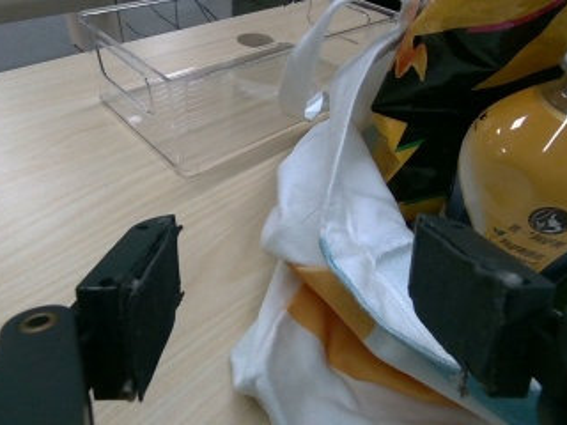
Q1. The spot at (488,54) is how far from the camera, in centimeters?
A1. Approximately 14.5 cm.

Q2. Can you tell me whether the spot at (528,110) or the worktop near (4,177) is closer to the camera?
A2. The closer one is the spot at (528,110).

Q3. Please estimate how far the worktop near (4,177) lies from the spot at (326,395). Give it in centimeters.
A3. They're about 26.9 cm apart.

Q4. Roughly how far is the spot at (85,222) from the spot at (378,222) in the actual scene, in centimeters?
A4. approx 19.5 cm

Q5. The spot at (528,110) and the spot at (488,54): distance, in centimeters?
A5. 3.1 cm

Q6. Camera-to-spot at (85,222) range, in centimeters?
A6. Estimated at 25.1 cm.

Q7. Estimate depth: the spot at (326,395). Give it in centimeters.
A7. Its depth is about 17.4 cm.

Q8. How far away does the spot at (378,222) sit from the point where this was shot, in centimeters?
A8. Estimated at 15.7 cm.

